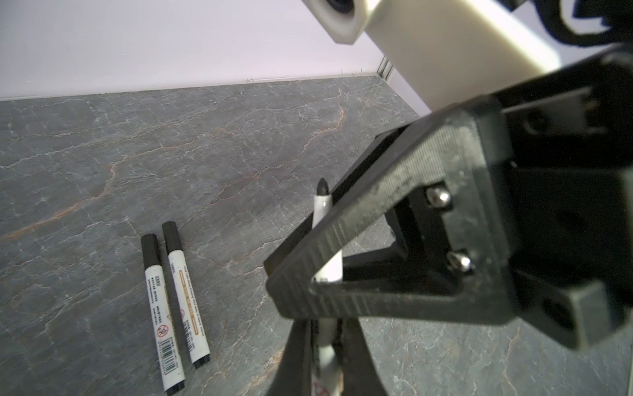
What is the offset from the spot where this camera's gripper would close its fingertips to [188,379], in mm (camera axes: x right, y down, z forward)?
(-112, 95, 95)

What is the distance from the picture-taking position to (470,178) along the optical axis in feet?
0.20

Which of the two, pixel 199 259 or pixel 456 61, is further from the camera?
pixel 199 259

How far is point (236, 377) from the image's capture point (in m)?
0.20

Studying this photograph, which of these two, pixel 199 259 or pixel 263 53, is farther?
pixel 263 53

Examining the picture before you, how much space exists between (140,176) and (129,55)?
190 mm

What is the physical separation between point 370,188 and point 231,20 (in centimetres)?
43.9

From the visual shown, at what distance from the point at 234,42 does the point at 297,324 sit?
455 mm

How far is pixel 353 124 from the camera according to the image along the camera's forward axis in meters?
0.46

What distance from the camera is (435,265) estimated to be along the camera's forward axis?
0.08 m

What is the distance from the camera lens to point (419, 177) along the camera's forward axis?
0.06m

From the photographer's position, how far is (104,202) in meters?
0.24

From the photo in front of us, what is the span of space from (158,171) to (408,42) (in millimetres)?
314

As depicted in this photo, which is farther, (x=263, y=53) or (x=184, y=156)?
(x=263, y=53)

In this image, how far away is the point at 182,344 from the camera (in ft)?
0.66

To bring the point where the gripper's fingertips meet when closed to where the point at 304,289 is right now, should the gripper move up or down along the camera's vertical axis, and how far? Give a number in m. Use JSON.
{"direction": "up", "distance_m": 0.020}

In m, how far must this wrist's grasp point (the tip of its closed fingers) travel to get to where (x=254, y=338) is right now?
0.16

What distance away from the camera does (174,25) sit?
1.101ft

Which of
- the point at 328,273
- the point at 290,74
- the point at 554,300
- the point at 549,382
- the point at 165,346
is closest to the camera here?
the point at 554,300

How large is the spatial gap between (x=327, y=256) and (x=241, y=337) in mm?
194

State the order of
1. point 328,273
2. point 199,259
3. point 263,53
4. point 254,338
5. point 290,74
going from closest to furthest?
point 328,273 → point 254,338 → point 199,259 → point 263,53 → point 290,74

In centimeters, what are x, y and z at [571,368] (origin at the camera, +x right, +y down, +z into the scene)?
(33.7, 21.9, 29.9)

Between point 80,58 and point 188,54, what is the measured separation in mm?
132

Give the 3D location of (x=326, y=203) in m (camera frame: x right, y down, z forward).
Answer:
(0.002, 0.003, 0.090)

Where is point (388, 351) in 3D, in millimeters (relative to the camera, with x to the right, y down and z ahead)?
(74, 161, 245)

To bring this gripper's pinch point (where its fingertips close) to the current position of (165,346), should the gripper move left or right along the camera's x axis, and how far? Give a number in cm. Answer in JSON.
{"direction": "left", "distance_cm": 12.9}

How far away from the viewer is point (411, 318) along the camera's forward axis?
73 mm
